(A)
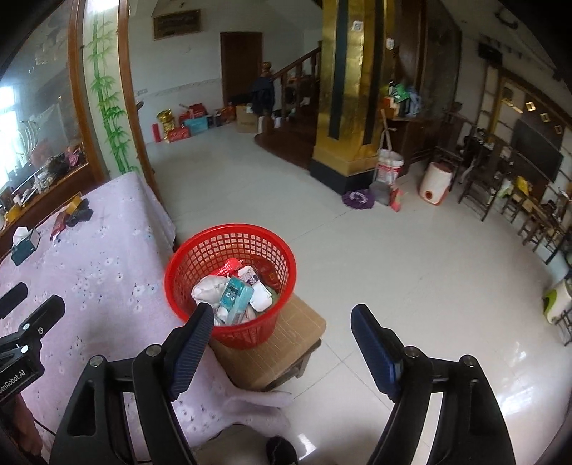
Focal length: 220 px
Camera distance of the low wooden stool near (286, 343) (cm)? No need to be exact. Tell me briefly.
Depth: 42 cm.
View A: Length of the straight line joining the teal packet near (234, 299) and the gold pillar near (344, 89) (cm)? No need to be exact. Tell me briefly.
Straight line: 173 cm.
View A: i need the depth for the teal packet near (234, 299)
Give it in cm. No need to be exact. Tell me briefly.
About 34 cm from the camera.
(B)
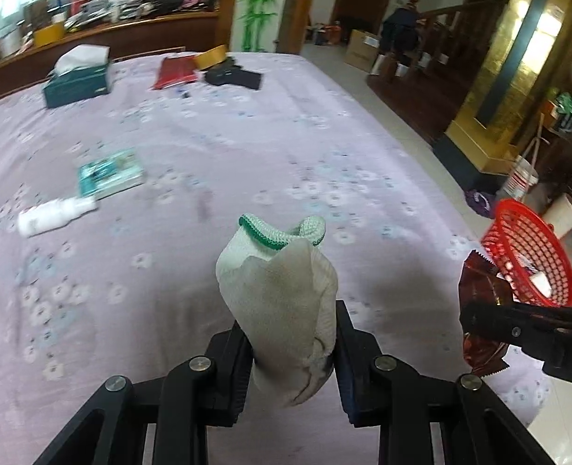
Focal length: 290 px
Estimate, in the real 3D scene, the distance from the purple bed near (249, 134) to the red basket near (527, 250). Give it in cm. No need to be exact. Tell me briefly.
Around 52 cm.
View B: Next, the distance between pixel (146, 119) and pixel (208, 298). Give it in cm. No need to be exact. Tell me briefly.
Roughly 31 cm.
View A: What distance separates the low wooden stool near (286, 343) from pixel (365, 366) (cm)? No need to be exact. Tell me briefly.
Around 73 cm.
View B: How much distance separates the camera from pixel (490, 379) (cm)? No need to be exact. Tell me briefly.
Close to 20 cm.
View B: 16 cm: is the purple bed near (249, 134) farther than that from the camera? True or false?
true
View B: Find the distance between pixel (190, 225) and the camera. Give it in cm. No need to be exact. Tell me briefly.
27 cm, roughly.
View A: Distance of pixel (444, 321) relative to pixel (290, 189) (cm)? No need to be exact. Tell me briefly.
165 cm
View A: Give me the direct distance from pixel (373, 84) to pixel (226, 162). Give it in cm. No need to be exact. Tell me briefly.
About 184 cm.
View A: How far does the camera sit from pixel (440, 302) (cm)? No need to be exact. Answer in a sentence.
The camera is 111 cm from pixel (440, 302).
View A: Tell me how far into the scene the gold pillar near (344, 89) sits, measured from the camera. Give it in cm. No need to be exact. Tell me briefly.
Looks like 133 cm.
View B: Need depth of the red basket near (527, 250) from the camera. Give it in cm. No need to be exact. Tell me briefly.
38 cm.
